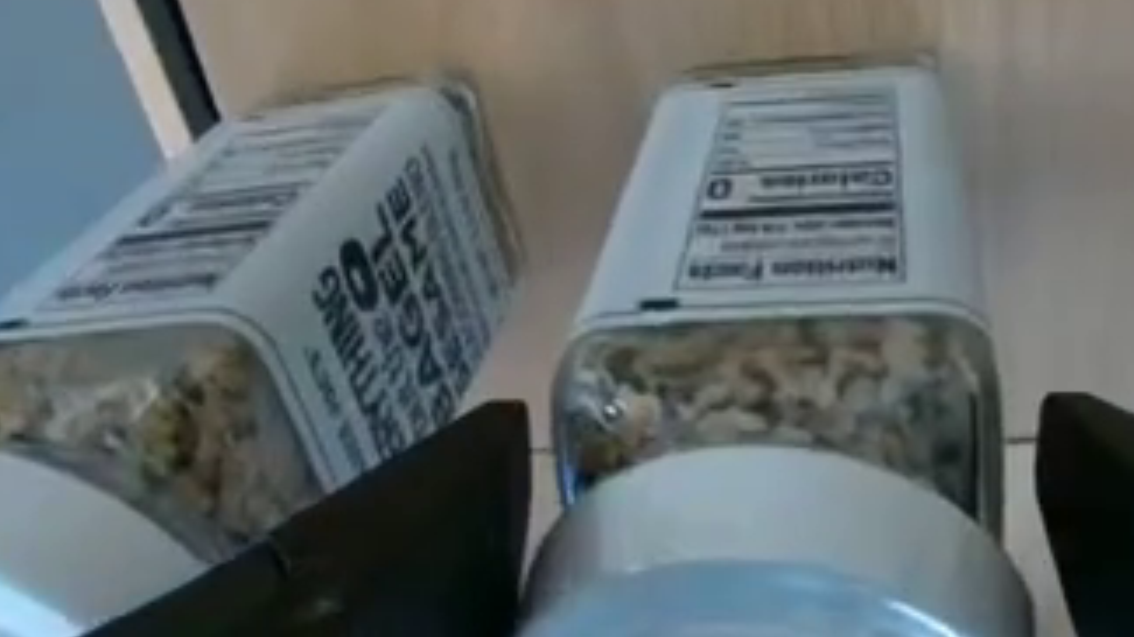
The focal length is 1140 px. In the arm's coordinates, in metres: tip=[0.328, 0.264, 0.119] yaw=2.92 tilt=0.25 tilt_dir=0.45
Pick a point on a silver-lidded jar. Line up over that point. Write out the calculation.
Silver-lidded jar: pixel (768, 397)
Spot straight below the gripper: (795, 443)
Gap right in the image ≈ -0.003 m
Gap up in the image ≈ 0.008 m
Image right, in the arm's axes = (cos(yaw), sin(yaw)) = (cos(2.92), sin(2.92)) = (-0.976, 0.220)
Image up, in the arm's axes = (-sin(yaw), cos(yaw)) = (-0.220, -0.976)
Move = gap right * image right + gap up * image up = -0.003 * (-0.976, 0.220) + 0.008 * (-0.220, -0.976) = (0.001, -0.008) m
Target = tip + move = (0.328, 0.264) + (0.001, -0.008) = (0.329, 0.256) m
Length of the move = sqrt(0.001^2 + (-0.008)^2) = 0.008 m
Lined up already (within 0.02 m)? 0.008 < 0.02, so yes
